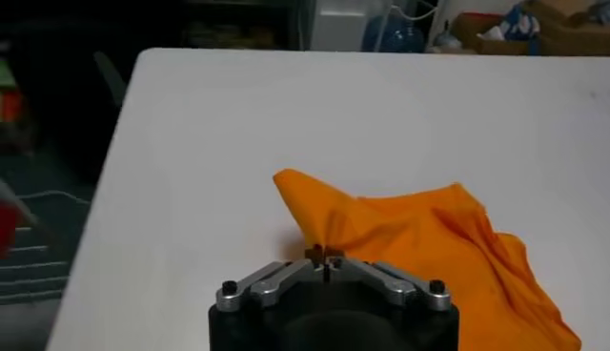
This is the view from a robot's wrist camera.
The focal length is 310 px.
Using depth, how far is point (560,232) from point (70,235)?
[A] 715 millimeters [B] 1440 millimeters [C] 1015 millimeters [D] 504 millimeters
B
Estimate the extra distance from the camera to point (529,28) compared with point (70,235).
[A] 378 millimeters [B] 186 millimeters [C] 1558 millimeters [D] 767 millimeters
D
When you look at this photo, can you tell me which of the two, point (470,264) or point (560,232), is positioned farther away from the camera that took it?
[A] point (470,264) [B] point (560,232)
B
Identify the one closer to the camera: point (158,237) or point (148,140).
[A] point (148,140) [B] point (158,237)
B
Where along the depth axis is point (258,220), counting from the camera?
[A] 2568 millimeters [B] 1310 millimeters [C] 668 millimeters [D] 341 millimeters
D
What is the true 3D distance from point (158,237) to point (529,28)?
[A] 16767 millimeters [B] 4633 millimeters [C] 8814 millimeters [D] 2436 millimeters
D
